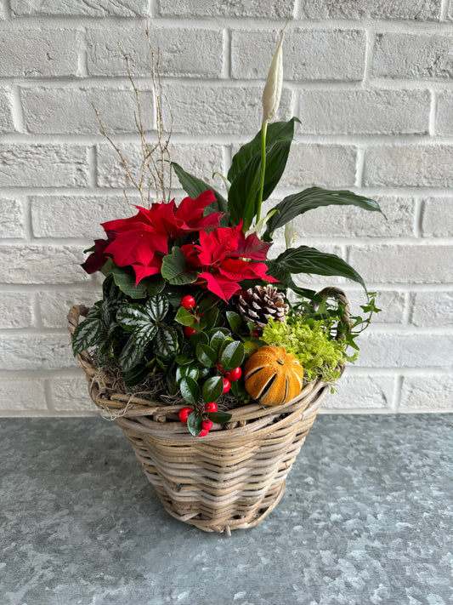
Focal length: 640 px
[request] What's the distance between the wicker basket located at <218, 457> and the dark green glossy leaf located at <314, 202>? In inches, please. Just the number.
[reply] 11.7
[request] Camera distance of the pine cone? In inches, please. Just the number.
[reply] 26.9
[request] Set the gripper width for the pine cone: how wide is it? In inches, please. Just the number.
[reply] 2.0
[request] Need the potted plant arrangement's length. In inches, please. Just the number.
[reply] 21.0
